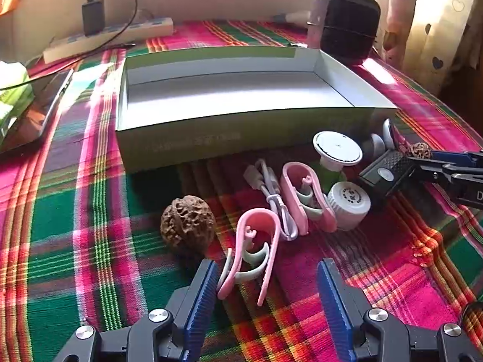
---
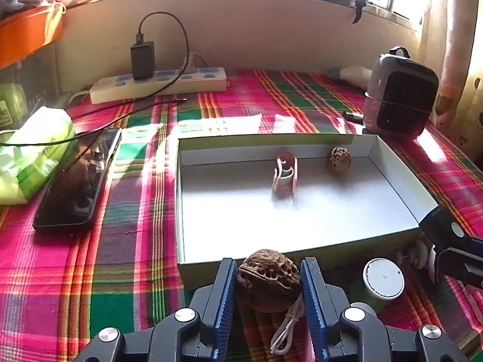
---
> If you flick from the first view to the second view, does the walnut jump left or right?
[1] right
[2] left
1
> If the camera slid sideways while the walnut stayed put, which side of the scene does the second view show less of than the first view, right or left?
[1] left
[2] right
2
